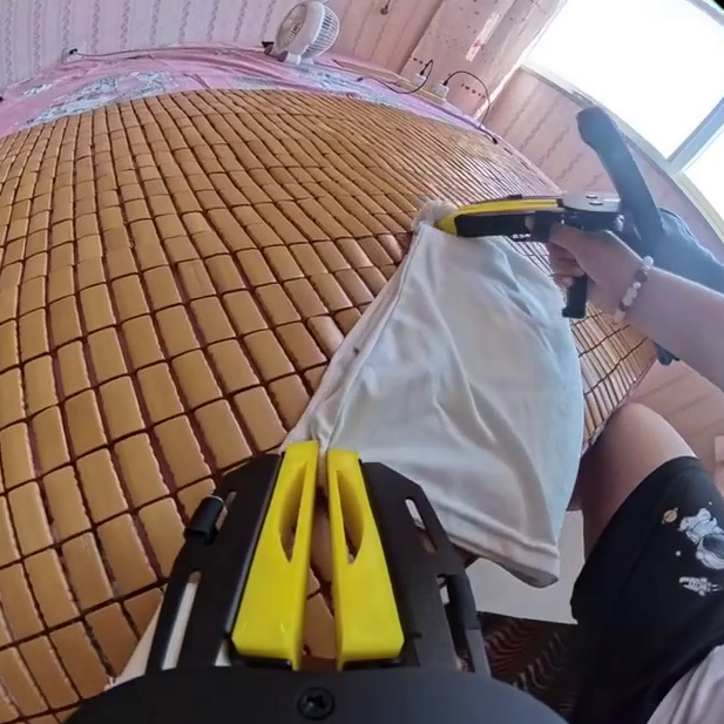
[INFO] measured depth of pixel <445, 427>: 221 mm
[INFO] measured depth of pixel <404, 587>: 62 mm
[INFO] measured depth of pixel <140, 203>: 261 mm
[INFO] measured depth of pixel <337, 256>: 298 mm
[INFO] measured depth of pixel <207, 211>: 283 mm
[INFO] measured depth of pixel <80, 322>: 175 mm
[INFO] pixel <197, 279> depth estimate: 227 mm
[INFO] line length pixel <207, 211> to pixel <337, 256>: 131 mm
